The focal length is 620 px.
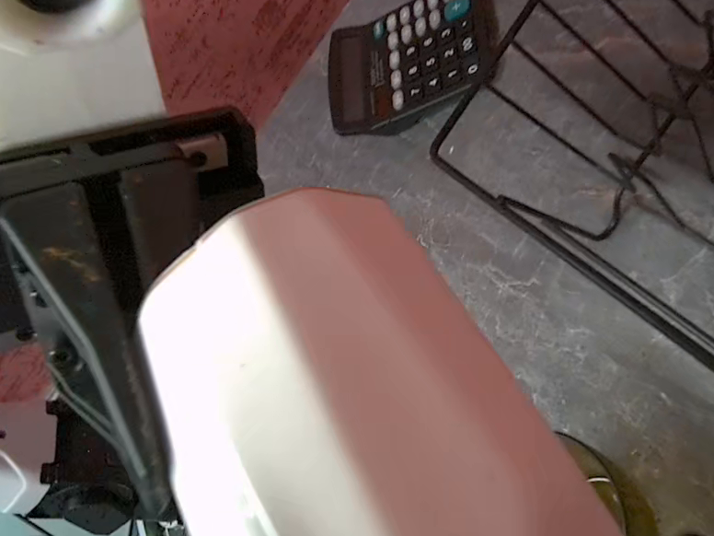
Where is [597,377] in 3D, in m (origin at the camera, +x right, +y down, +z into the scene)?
(0.142, 0.059, 0.372)

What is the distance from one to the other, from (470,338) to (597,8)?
0.404 meters

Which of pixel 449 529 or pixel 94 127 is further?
pixel 94 127

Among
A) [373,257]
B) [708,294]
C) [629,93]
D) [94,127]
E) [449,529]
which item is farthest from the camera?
[629,93]

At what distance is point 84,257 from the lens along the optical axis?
0.152 metres

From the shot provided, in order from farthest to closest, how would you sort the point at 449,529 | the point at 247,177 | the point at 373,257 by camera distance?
the point at 247,177, the point at 373,257, the point at 449,529

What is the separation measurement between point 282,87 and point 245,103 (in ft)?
0.164

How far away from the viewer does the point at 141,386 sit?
0.139m

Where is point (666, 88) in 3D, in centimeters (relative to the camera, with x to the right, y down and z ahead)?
(20.0, -10.9, 39.6)

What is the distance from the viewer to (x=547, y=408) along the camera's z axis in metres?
0.387

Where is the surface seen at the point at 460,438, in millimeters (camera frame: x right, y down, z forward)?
(18, 27, 108)

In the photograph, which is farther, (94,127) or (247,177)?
(247,177)

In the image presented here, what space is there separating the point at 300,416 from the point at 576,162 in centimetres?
36.2

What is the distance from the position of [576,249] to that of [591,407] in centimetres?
9.4

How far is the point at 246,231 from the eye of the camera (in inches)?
5.36

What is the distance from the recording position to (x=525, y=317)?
413 mm

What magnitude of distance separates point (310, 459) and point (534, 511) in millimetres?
37

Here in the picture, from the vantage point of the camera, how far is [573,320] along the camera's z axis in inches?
15.42

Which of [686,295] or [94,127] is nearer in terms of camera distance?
[94,127]

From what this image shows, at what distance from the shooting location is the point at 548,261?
16.31 inches

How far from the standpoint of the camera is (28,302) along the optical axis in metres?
0.165

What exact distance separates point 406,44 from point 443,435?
0.483 meters

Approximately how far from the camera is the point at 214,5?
0.660 m
